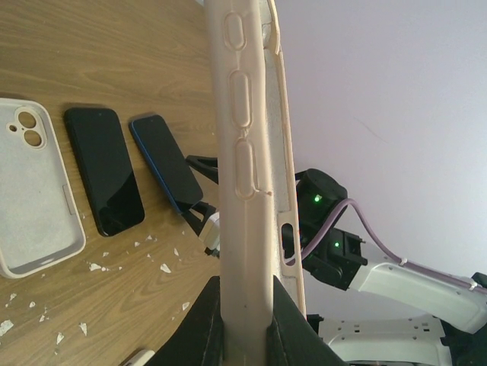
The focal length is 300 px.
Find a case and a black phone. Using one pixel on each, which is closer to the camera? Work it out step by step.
Case: pixel (41, 229), depth ≈ 26.7 cm
Black phone: pixel (95, 133), depth ≈ 33.6 cm
Depths: 26.7 < 33.6
Closer: case
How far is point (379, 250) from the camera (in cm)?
43.3
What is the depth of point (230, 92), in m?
0.067
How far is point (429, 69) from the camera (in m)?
0.654
